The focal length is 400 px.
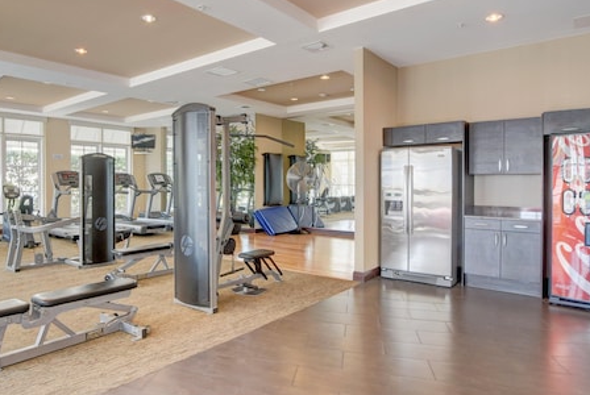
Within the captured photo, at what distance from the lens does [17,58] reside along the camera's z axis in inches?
222

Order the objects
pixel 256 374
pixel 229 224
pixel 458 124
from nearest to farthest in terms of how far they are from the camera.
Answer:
pixel 256 374, pixel 229 224, pixel 458 124

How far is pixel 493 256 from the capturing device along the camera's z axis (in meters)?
5.31

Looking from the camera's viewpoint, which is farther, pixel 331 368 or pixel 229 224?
pixel 229 224

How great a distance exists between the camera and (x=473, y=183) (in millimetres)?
5841

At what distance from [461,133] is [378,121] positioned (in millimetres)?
1060

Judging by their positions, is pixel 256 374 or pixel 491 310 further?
pixel 491 310

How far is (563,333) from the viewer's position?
12.9 feet

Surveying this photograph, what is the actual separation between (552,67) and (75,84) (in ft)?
24.9

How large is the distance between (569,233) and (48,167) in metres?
11.5

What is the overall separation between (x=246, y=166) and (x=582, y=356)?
7803 millimetres

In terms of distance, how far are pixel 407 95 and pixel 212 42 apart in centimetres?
303

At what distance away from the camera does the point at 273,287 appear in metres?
5.12

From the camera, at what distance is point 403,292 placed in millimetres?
5093

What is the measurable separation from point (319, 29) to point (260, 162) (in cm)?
591

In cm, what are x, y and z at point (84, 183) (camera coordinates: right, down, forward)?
(-331, -22, 585)

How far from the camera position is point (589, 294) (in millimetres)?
4653

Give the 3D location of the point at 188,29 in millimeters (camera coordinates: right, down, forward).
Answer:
(-1412, -2222, 5026)

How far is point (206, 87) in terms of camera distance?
25.1ft

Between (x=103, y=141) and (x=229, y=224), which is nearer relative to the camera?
(x=229, y=224)

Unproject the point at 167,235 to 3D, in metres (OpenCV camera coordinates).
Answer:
(-3.30, 0.96, 9.90)

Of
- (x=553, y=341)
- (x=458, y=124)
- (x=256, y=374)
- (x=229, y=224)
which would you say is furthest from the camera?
(x=458, y=124)

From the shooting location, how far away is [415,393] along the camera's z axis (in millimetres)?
2704
